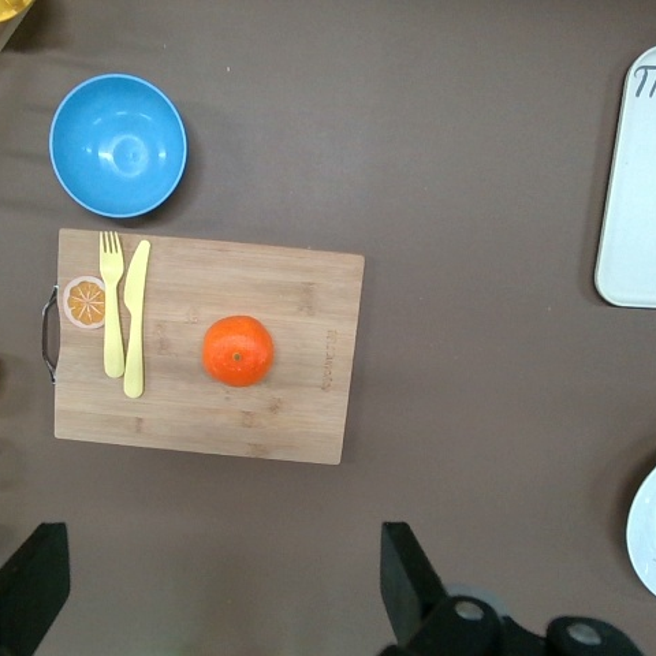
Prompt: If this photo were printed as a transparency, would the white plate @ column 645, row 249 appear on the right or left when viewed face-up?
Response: right

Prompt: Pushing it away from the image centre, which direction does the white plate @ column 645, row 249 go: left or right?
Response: right

